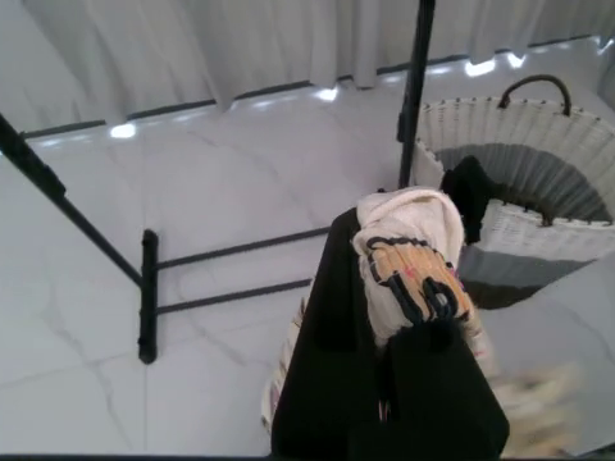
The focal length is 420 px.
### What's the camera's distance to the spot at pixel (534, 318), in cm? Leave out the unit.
108.6

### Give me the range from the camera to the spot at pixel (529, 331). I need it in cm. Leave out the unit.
106.8

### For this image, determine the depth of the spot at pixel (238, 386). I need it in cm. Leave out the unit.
103.8

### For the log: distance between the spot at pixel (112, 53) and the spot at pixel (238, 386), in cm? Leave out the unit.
114.9

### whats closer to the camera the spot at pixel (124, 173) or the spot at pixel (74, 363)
spot at pixel (74, 363)

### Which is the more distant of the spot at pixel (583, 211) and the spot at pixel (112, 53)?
spot at pixel (112, 53)

